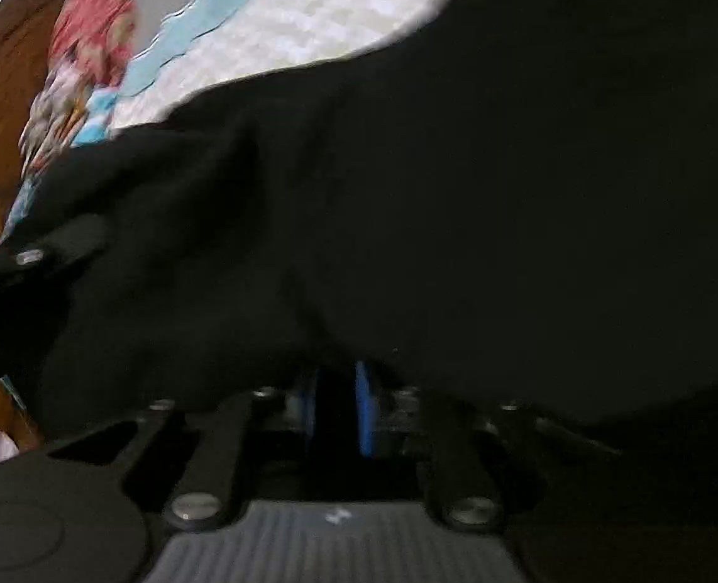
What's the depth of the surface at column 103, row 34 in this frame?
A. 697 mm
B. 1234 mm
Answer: A. 697 mm
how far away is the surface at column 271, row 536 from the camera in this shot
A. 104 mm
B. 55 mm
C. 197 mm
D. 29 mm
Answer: B. 55 mm
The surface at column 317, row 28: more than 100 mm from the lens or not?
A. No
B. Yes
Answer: B. Yes
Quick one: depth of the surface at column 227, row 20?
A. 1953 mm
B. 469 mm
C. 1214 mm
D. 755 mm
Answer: B. 469 mm
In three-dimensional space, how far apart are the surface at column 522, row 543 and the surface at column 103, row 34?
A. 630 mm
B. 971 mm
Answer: B. 971 mm
